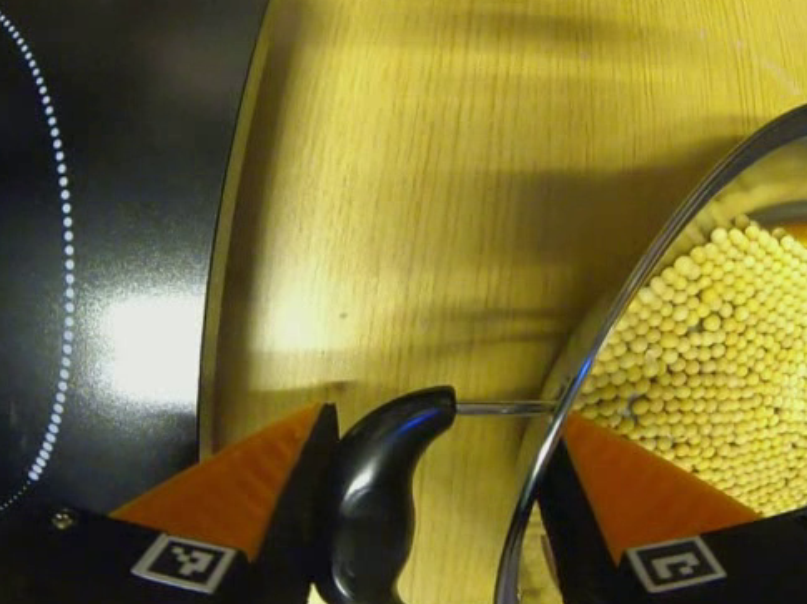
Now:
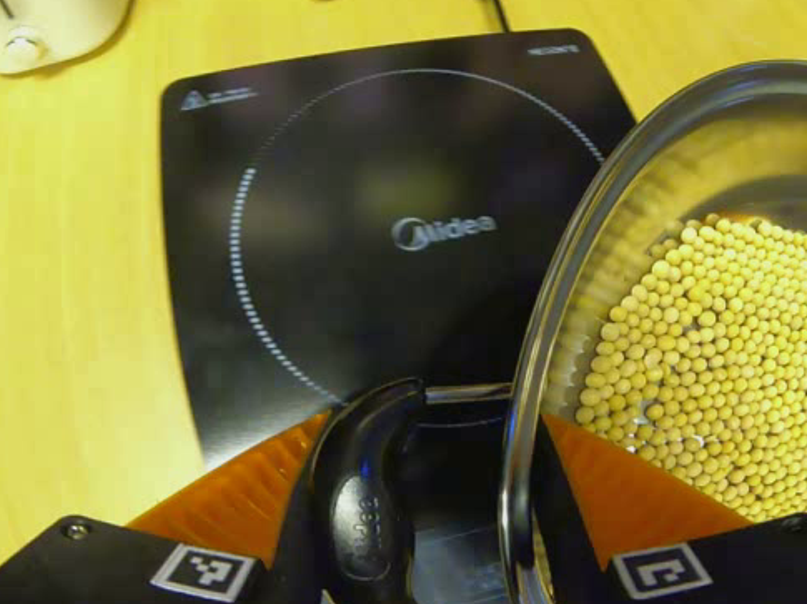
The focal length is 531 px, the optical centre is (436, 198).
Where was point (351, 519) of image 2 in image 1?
on the gripper
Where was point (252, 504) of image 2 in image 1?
on the gripper
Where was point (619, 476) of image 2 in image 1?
on the gripper
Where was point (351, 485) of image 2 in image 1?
on the gripper
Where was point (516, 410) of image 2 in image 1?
on the gripper
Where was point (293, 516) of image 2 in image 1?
on the gripper
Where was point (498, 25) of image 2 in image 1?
out of view
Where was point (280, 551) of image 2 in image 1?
on the gripper
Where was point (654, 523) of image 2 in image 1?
on the gripper
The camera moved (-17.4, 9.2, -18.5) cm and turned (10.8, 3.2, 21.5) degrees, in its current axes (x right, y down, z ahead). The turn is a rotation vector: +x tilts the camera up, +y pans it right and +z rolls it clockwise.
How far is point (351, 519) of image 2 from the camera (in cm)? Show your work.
In image 1: it moves with the camera, so can't triangulate
Depth ≈ 9.2 cm
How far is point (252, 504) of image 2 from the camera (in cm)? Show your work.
In image 1: it moves with the camera, so can't triangulate
Depth ≈ 8.5 cm
